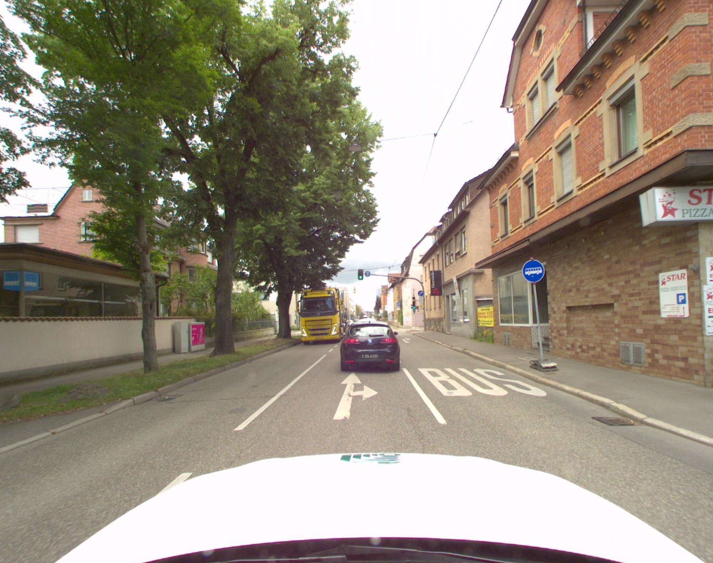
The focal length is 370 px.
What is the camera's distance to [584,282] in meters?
10.1

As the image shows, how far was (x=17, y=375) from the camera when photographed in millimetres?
10430

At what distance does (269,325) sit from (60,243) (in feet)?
57.9

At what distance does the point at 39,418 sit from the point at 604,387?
10.5 metres

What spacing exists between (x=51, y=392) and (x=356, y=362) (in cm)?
681

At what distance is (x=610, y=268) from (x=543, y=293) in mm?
4717

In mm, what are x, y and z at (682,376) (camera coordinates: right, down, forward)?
(6336, 1831, 6863)

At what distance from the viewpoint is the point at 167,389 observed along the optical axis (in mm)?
8856

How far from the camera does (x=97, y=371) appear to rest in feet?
40.3

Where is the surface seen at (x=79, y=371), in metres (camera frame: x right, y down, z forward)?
(-9.18, 2.97, 12.28)

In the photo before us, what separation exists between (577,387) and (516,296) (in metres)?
10.5

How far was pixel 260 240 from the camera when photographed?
68.2 ft

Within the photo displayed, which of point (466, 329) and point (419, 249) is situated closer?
point (466, 329)

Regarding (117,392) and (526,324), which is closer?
(117,392)

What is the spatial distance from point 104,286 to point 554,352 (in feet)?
73.9

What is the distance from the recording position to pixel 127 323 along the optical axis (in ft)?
50.4

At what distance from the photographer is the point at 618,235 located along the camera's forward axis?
878 cm

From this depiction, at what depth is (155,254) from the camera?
36.1 ft

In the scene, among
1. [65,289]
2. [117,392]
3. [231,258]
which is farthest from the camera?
[65,289]

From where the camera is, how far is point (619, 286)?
343 inches

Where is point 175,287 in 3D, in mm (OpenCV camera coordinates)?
(-10791, 392, 22339)

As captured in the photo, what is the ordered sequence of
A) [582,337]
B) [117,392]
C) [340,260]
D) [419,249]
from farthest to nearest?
[419,249] > [340,260] > [582,337] > [117,392]

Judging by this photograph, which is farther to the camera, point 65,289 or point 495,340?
point 65,289
